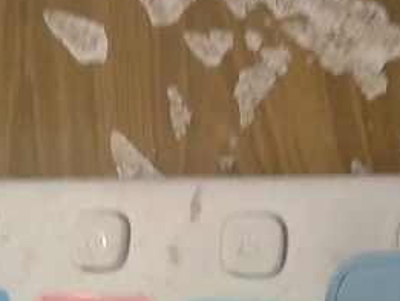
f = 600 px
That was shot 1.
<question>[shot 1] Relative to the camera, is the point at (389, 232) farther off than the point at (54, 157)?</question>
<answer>No</answer>
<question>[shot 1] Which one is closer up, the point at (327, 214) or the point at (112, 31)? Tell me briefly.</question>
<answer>Closer: the point at (327, 214)</answer>
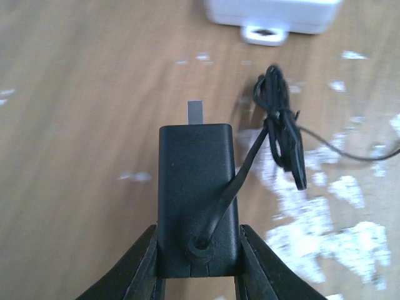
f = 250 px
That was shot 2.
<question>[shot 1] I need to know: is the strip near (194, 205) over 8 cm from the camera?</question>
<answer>Yes</answer>
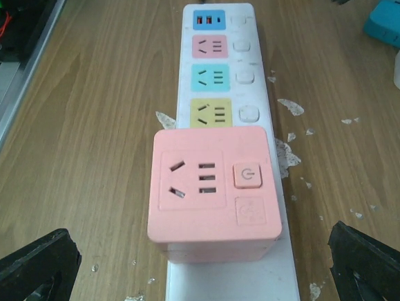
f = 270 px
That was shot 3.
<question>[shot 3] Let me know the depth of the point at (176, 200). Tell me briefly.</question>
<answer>12.4 cm, roughly.</answer>
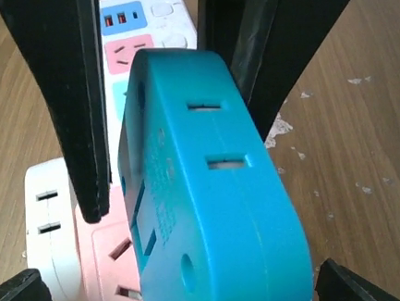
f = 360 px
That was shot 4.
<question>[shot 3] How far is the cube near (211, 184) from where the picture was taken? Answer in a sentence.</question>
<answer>I'd estimate 12.7 cm.</answer>
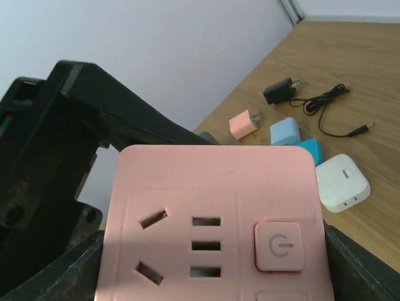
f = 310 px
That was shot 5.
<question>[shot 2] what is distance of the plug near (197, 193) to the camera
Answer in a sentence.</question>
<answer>It's about 7.8 cm away.</answer>
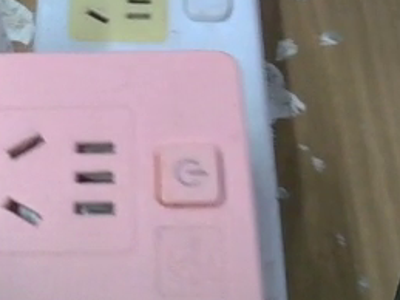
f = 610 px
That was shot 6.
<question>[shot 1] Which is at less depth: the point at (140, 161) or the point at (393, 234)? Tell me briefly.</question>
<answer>Looks like the point at (393, 234).</answer>
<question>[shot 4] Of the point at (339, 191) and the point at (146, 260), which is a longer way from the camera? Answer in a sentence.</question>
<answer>That would be the point at (339, 191).</answer>
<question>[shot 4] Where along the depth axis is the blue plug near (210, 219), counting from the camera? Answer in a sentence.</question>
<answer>It's about 5.2 cm away.</answer>
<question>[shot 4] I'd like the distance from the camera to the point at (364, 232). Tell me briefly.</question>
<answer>Depth: 20.2 cm.</answer>
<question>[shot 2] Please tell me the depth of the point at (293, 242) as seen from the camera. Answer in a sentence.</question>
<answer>Its depth is about 13.2 cm.</answer>
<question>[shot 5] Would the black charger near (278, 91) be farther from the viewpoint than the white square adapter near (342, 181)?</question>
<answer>Yes</answer>
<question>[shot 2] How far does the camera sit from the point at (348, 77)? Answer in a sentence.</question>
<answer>I'd estimate 15.4 cm.</answer>
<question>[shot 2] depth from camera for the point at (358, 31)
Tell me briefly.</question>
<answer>Looks like 16.1 cm.</answer>
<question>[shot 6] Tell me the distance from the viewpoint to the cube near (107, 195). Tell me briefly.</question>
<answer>Looks like 12.0 cm.</answer>
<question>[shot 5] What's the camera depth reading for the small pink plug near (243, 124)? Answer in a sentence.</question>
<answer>The depth is 54.5 cm.</answer>
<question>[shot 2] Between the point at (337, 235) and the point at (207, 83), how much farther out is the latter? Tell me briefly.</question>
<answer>Just about 3.2 cm.</answer>
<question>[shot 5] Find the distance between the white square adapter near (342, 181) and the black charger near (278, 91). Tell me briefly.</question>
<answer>Somewhere around 22.4 cm.</answer>
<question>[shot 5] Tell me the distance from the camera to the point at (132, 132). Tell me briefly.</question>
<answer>About 12.7 cm.</answer>
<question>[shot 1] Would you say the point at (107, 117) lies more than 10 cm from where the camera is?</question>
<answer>Yes</answer>
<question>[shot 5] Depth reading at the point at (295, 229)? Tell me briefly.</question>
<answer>Around 8.2 cm.</answer>
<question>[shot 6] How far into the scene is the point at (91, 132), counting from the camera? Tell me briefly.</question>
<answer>12.5 cm from the camera.</answer>
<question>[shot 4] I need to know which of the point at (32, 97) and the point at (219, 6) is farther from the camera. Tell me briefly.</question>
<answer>the point at (32, 97)</answer>
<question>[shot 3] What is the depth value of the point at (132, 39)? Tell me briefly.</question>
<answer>31.8 cm, roughly.</answer>
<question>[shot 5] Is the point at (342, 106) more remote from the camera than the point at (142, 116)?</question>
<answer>Yes</answer>
